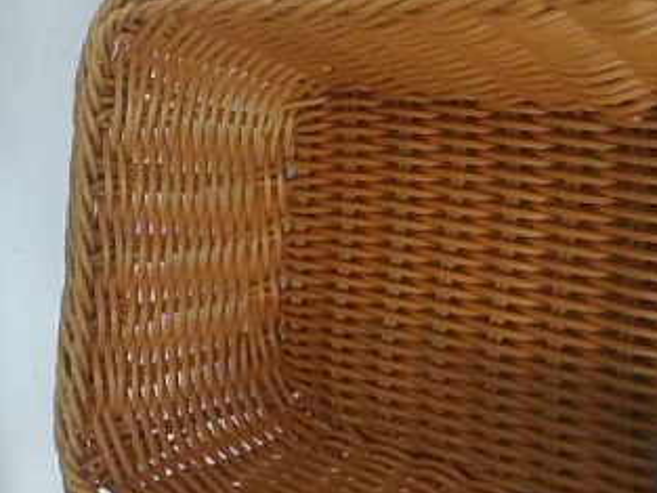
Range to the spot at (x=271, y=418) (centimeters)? About 40.8 centimetres.
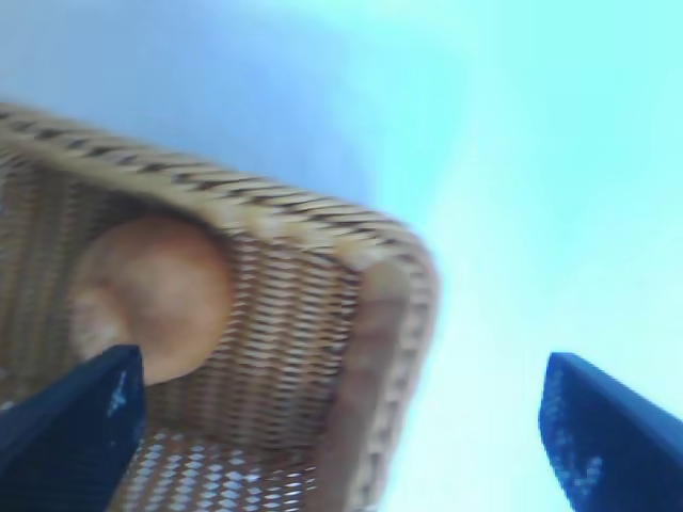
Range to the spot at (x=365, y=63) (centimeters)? About 30.5 centimetres.
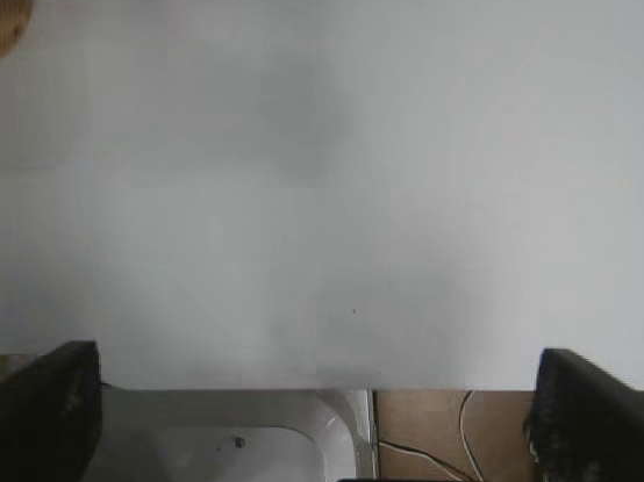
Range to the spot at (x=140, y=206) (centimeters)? About 33.4 centimetres.
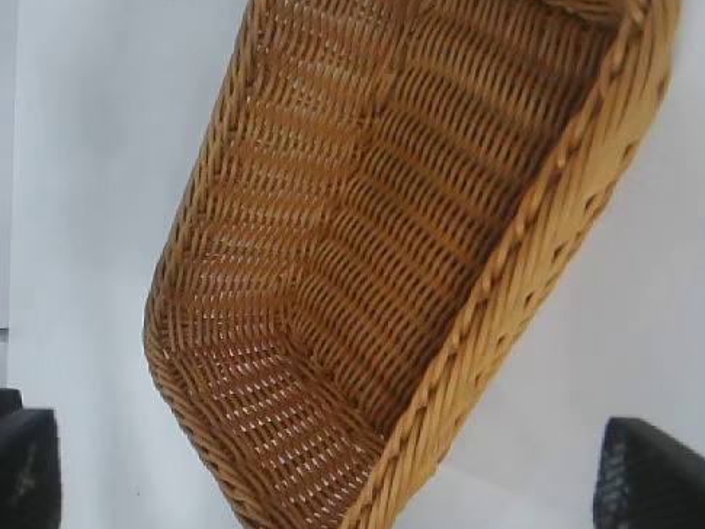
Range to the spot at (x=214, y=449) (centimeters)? About 36.4 centimetres.
